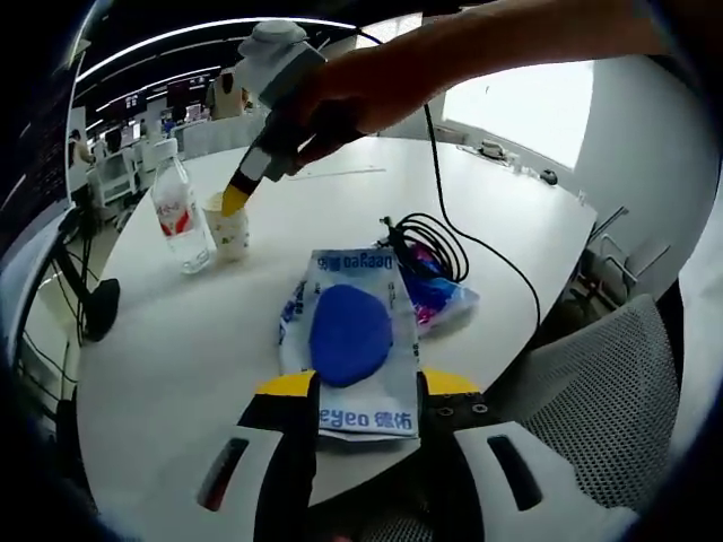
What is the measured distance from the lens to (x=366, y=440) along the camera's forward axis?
0.439ft

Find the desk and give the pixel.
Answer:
[170,374]

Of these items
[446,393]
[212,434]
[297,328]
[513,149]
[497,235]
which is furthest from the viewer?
[513,149]

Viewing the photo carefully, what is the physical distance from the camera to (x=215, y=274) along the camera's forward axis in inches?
10.19

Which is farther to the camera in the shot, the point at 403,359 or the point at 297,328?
the point at 297,328

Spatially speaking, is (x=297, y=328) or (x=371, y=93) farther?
(x=297, y=328)

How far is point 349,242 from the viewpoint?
1.125ft

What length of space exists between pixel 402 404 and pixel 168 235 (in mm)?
304

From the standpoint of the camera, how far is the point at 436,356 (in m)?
0.212

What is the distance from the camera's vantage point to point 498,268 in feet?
1.113

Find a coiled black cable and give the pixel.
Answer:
[435, 243]

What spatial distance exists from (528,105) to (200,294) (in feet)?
9.420

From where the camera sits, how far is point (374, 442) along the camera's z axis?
0.477 ft

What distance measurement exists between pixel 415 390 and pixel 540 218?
672mm

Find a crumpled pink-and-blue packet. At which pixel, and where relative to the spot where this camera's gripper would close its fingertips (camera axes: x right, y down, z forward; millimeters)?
(443,299), offset (78, -19, 110)

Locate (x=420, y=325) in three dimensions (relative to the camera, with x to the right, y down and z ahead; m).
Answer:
(0.052, 0.057, 0.231)

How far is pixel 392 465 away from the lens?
0.430 feet

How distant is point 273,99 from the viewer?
14.4 cm

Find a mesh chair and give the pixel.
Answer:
[599, 396]

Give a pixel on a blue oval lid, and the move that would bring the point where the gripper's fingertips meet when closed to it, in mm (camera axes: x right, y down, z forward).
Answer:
[351,334], offset (-13, 9, 85)

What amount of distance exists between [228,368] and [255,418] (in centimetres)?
13.9

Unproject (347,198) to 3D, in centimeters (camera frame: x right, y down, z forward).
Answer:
(-4.5, -14.4, 46.8)
